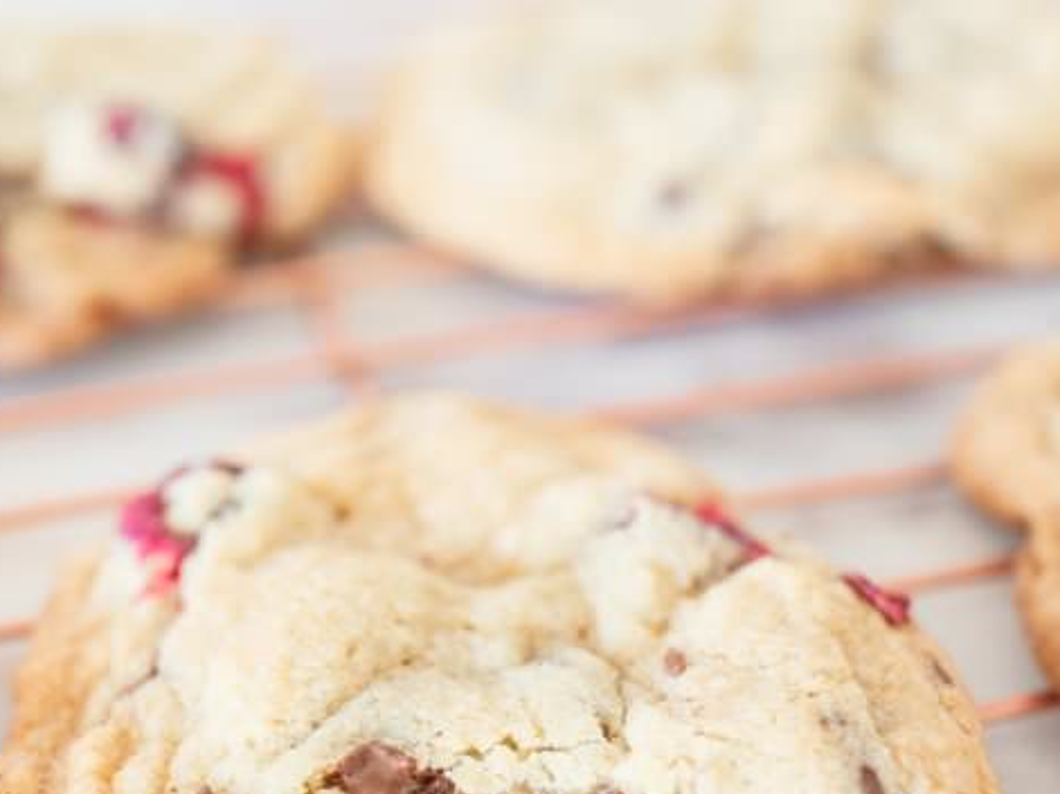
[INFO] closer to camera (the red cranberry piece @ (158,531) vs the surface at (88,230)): the red cranberry piece @ (158,531)
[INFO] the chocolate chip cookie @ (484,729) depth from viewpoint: 20 cm
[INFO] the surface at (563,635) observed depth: 22 cm
